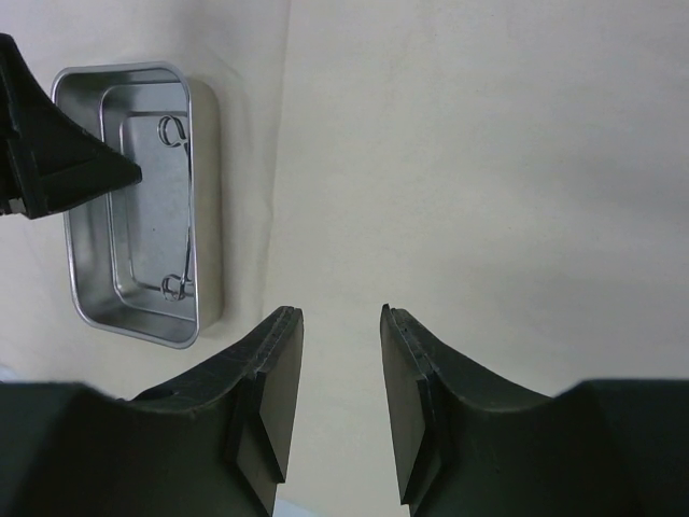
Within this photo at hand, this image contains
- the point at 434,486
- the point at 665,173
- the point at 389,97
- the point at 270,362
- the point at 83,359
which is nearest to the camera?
the point at 434,486

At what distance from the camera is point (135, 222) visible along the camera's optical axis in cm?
42.3

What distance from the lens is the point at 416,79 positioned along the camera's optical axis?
0.29 metres

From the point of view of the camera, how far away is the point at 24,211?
0.25m

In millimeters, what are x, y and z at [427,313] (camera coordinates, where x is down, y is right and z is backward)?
(43, 65, -325)

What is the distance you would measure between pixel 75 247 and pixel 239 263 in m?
0.17

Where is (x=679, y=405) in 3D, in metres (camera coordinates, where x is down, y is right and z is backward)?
(0.011, 0.025, -0.032)

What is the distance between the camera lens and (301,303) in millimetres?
366

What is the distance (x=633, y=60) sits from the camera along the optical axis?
0.25 meters

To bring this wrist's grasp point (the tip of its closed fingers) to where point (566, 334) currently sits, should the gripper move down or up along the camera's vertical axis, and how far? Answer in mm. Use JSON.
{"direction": "down", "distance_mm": 34}

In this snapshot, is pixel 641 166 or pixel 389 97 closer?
pixel 641 166

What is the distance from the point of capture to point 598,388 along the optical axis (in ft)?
0.11

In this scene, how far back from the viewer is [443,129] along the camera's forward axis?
294 millimetres

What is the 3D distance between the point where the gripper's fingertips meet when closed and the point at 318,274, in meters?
0.21

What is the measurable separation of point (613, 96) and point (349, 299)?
22.7 centimetres

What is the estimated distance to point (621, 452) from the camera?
0.096ft

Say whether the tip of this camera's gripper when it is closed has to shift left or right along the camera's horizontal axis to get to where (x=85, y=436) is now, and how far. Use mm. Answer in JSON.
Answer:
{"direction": "left", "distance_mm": 18}

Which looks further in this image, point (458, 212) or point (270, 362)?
point (458, 212)

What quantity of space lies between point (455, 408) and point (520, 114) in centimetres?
26.1

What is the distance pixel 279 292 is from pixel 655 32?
313 millimetres

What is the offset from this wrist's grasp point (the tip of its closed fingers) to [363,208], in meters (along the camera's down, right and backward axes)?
(-0.056, 0.019, -0.179)

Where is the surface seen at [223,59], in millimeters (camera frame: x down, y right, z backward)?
(-163, -98, -348)

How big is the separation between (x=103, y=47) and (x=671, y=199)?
1.548 feet

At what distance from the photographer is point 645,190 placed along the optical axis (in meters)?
0.26

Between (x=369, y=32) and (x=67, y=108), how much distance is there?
0.29m

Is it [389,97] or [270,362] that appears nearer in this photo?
[270,362]

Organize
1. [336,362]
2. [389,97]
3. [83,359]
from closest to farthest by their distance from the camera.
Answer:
1. [389,97]
2. [336,362]
3. [83,359]
